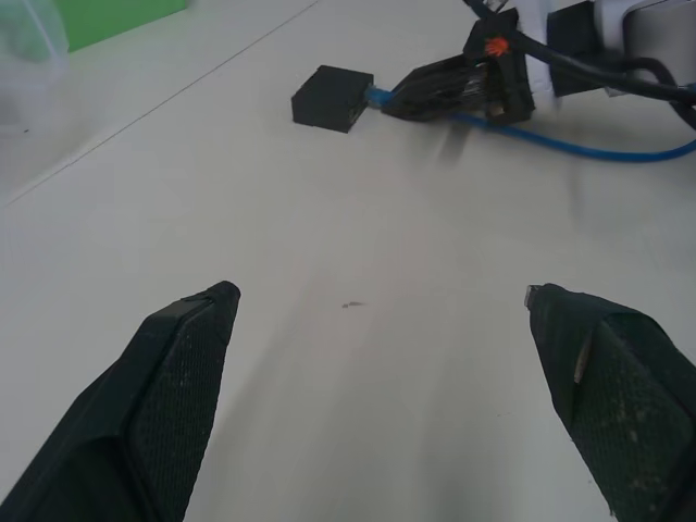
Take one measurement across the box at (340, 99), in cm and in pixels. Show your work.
Real size ≈ 5.3 cm
Opposite edges: (296, 91), (367, 105)
Size in pixels = sqrt((367 - 296)^2 + (105 - 91)^2) = 72 px
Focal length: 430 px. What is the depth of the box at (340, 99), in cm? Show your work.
Distance from the camera = focal length * real size / size in pixels = 430 * 5.3 / 72 = 31.7 cm
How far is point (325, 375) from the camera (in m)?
0.179
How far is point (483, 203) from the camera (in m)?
0.249
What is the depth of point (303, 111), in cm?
30.6
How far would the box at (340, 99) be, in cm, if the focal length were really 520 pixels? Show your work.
Distance from the camera = focal length * real size / size in pixels = 520 * 5.3 / 72 = 38.3 cm
